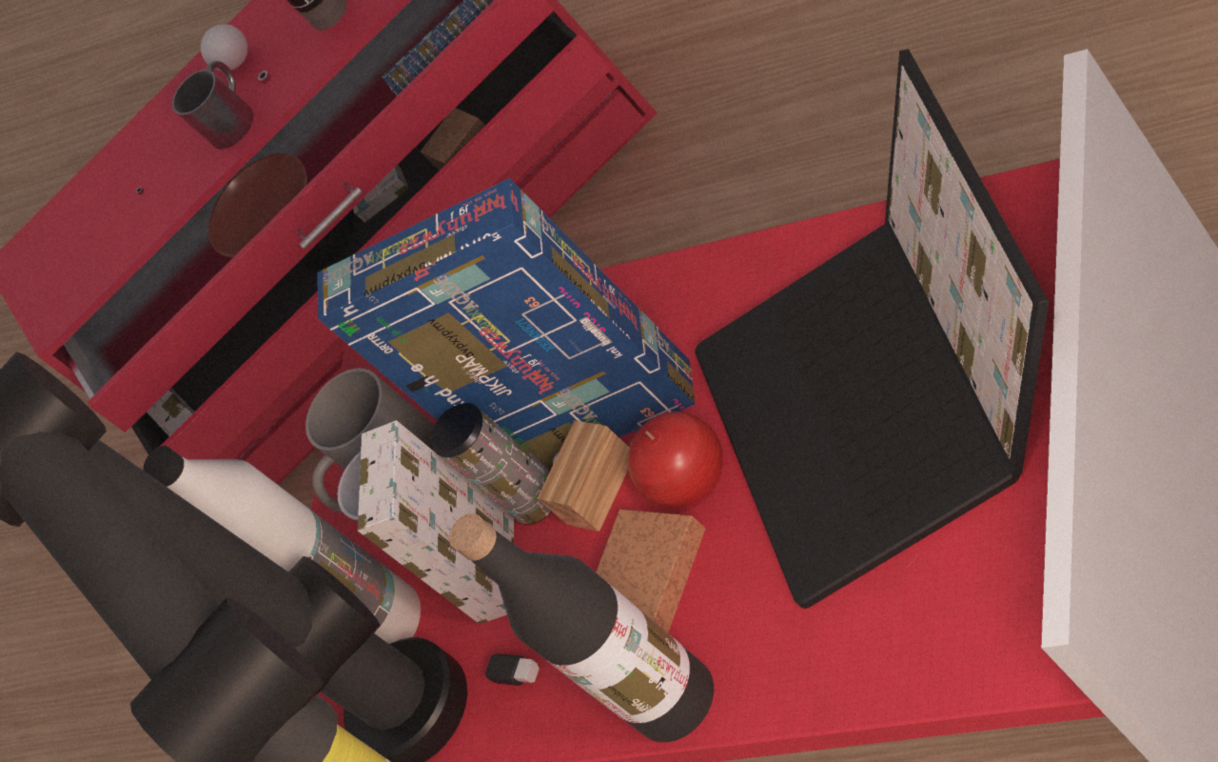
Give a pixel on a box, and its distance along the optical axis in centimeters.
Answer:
(504, 324), 204.5 centimeters

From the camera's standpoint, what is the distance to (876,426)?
2.02 m

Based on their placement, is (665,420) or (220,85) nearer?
(665,420)

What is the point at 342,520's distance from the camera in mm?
2319

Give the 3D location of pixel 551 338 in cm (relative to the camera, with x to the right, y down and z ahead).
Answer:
(-4.8, -3.6, 206.5)

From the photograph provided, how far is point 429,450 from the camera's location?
210.7 centimetres

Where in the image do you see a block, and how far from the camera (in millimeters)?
(586,475), 2116 millimeters

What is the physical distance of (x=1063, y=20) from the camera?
11.135ft

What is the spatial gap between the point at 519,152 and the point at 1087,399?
1.68 meters

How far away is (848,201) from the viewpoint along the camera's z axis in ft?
11.28

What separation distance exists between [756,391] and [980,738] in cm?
93.3

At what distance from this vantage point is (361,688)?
2.05 meters

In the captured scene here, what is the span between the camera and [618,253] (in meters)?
3.63

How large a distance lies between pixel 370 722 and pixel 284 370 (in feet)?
4.45

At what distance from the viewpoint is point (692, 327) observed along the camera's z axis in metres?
2.20

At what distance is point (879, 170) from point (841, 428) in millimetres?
1451

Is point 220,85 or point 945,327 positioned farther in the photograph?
point 220,85

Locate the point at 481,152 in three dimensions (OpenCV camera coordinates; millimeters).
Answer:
(-175, -311, 3360)
